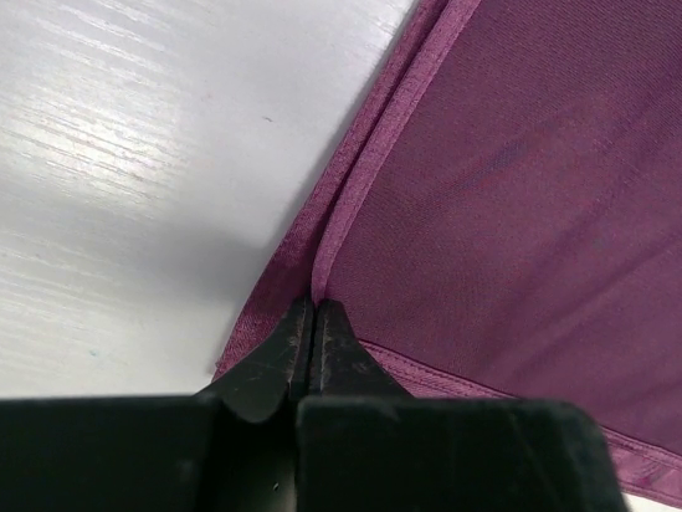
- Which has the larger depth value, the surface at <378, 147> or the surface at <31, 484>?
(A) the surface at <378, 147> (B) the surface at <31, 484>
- A
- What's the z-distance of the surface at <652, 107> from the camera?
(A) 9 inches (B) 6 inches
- B
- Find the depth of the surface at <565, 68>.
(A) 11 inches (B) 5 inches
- B
